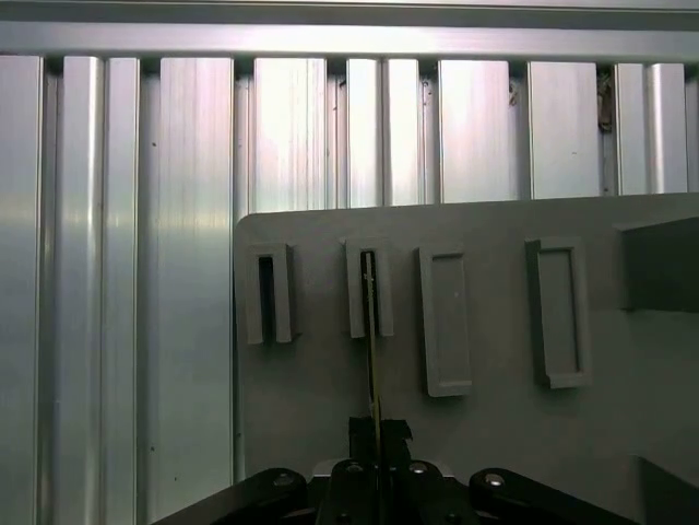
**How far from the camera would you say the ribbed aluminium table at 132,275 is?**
7.1 inches from the camera.

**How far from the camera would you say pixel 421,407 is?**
6.8 inches from the camera.

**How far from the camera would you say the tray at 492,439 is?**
6.8 inches from the camera.

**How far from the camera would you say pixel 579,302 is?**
6.6 inches from the camera.

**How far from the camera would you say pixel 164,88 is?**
7.2 inches from the camera.

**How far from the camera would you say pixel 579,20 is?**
7.5 inches from the camera.

